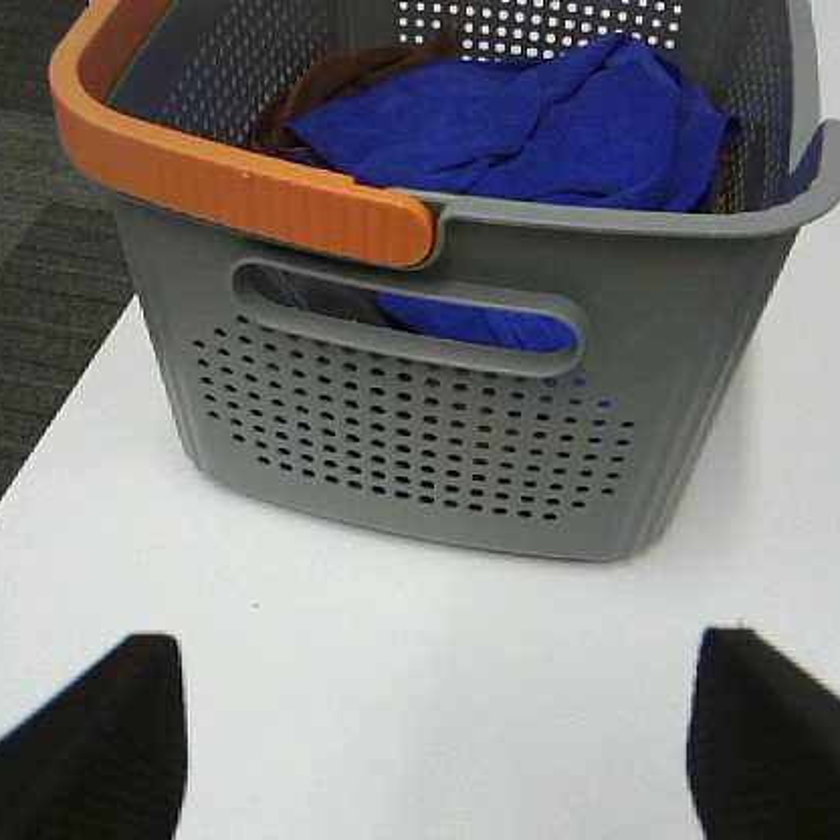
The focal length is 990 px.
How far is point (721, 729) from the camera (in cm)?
11.0
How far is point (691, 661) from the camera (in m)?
0.41
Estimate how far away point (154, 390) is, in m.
0.50
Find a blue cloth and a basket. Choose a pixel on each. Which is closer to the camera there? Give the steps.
Blue cloth: pixel (604, 126), depth ≈ 54.2 cm
Basket: pixel (334, 414), depth ≈ 38.4 cm
Compare the depths: 38.4 < 54.2
Closer to the camera: basket
